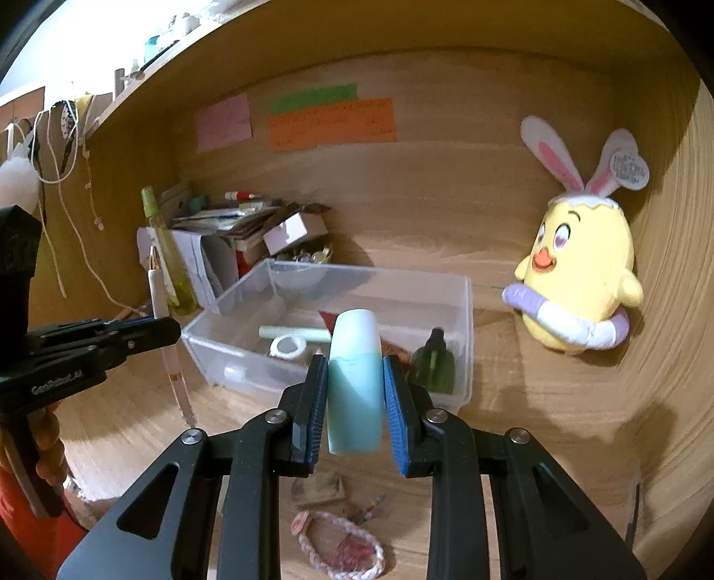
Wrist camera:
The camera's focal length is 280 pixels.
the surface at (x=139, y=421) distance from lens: 0.223 meters
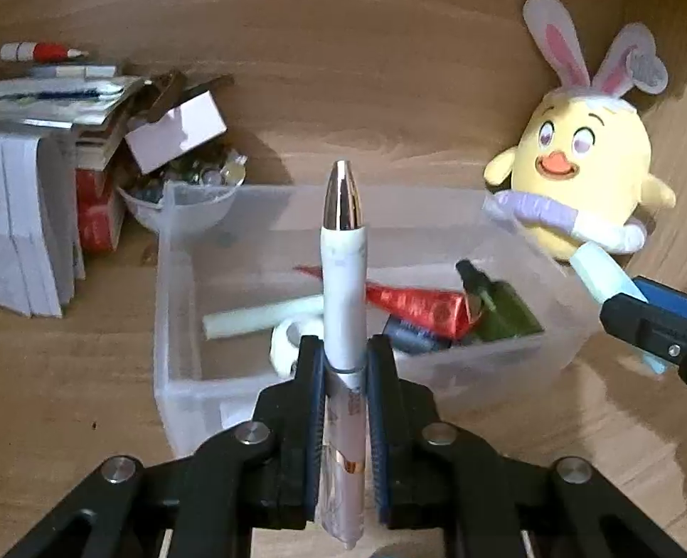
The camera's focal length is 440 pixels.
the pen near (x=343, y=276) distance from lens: 0.101 meters
